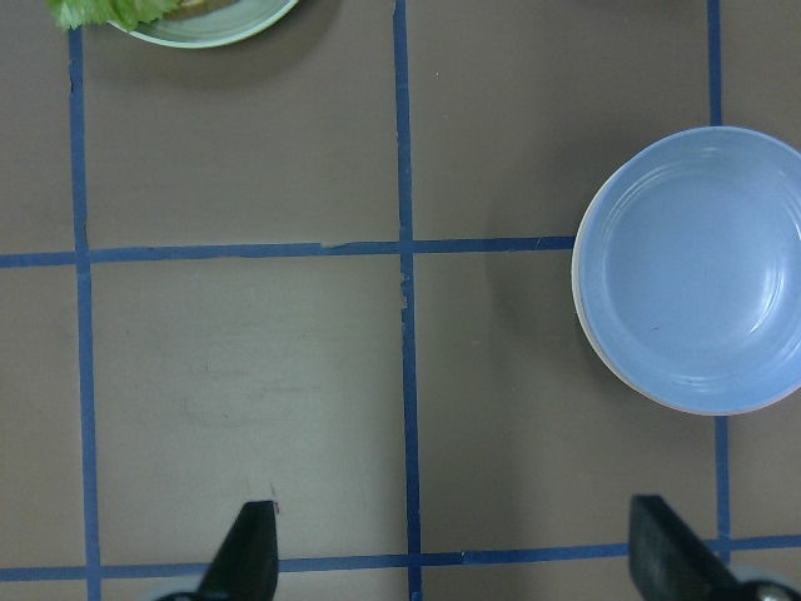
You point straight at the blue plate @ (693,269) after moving 21 centimetres right and 5 centimetres up.
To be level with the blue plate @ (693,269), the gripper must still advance 29 centimetres.
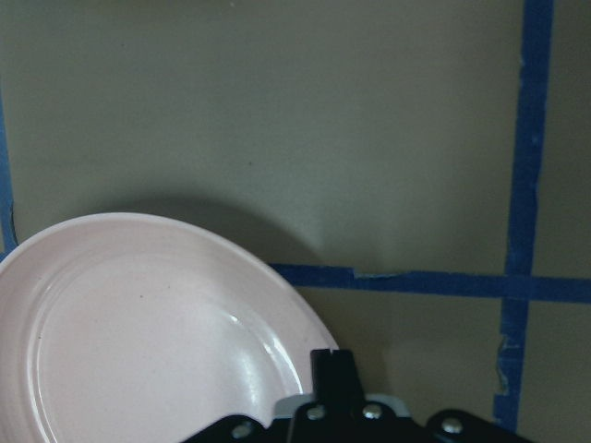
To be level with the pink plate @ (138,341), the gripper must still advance 4 centimetres.
